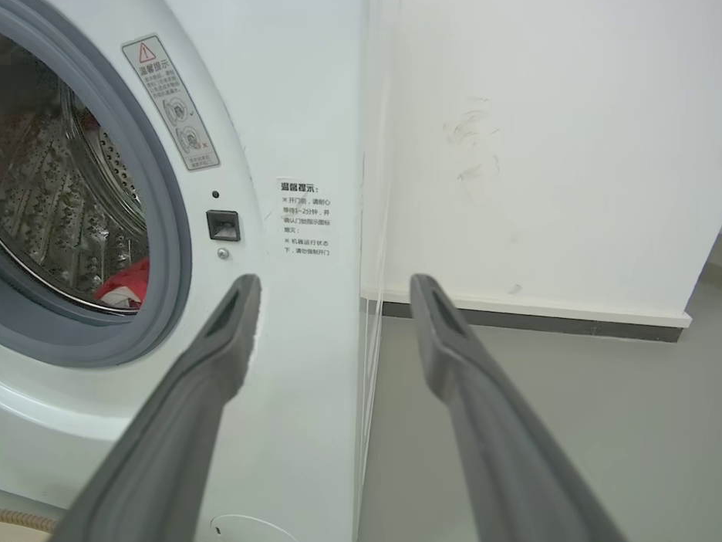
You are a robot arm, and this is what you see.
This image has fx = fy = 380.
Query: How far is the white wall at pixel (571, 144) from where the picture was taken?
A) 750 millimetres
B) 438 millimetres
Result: A)
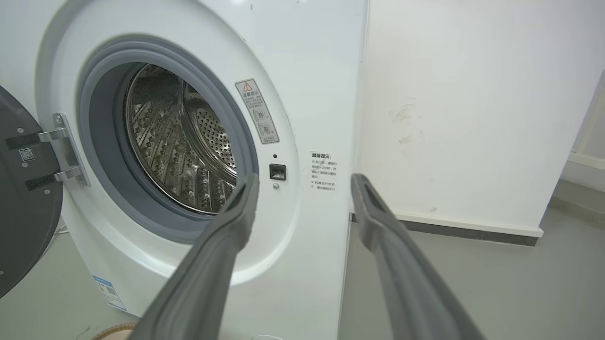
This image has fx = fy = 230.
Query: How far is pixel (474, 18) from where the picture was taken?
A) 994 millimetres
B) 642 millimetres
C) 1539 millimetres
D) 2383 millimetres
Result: B)
